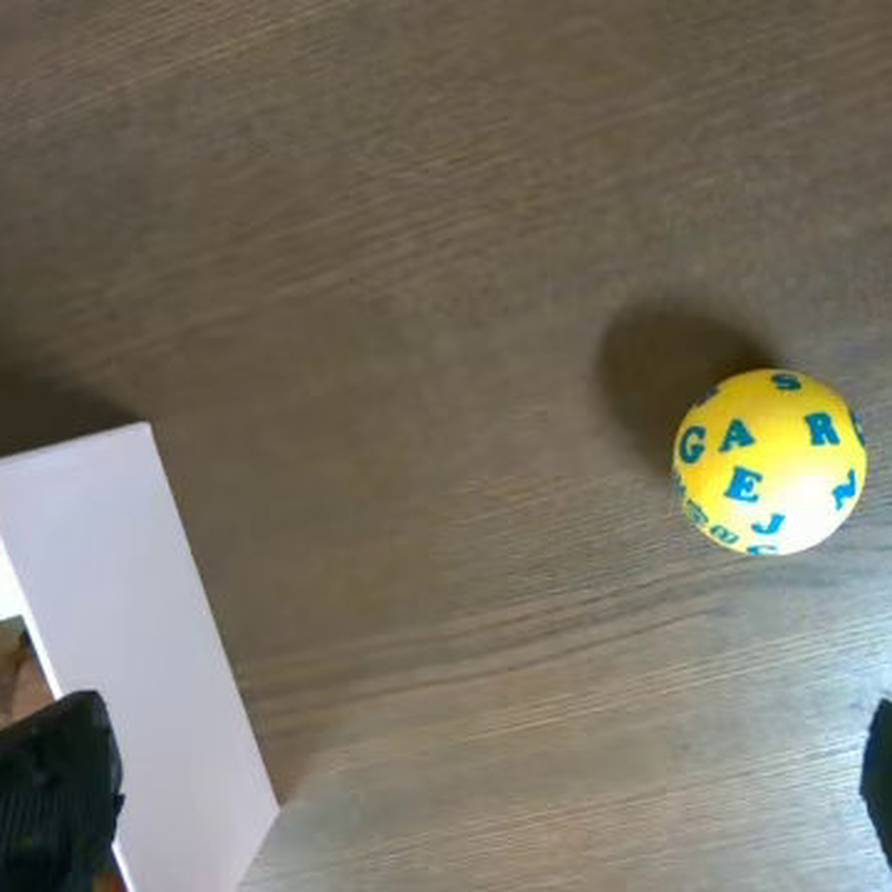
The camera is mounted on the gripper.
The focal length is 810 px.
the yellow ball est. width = 0.062 metres
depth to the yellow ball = 0.261 metres
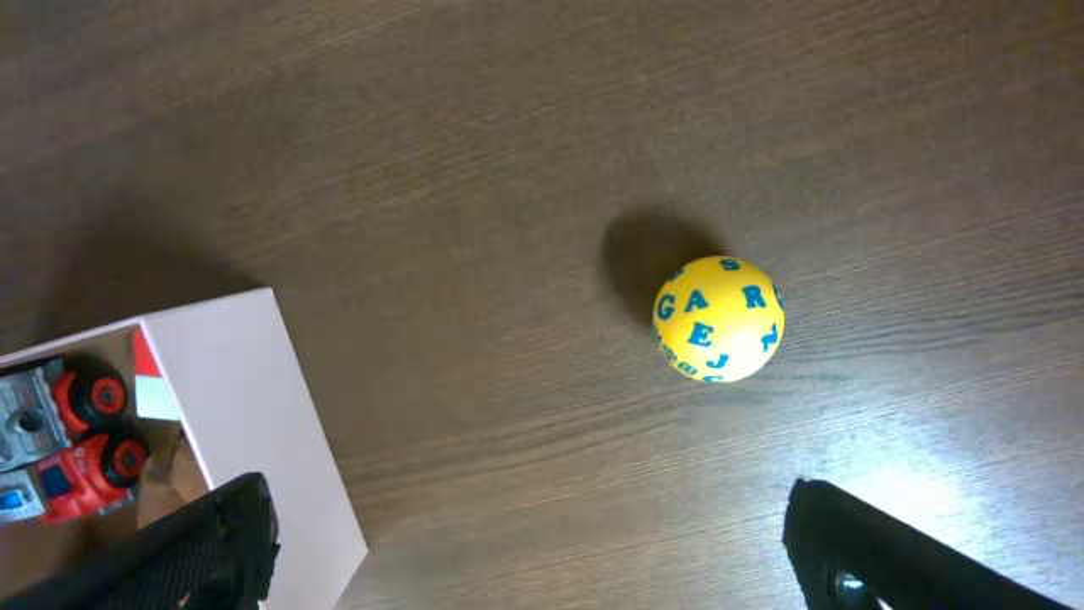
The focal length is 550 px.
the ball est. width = 0.062 metres
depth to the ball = 0.261 metres
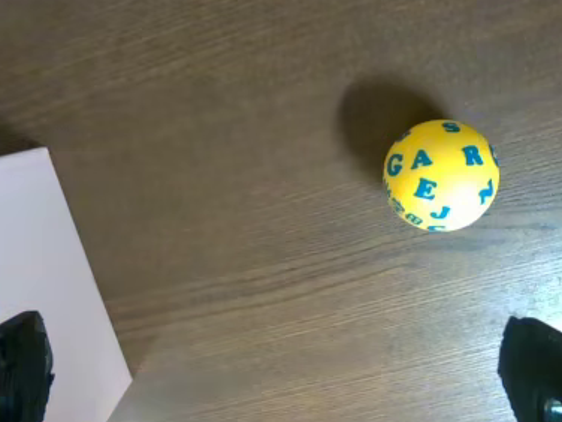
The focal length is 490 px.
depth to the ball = 0.261 metres
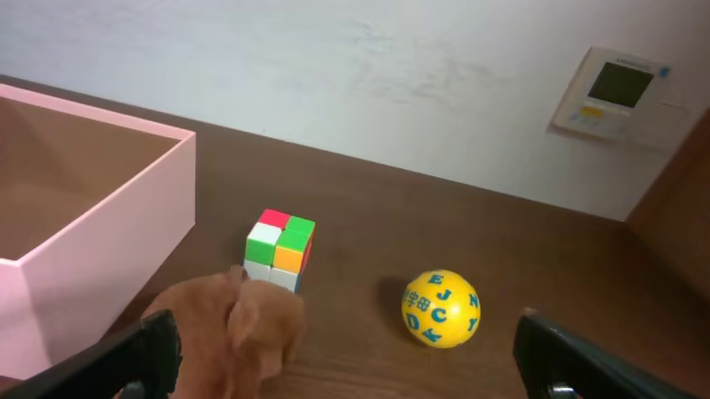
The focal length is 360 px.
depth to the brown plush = 0.207 metres
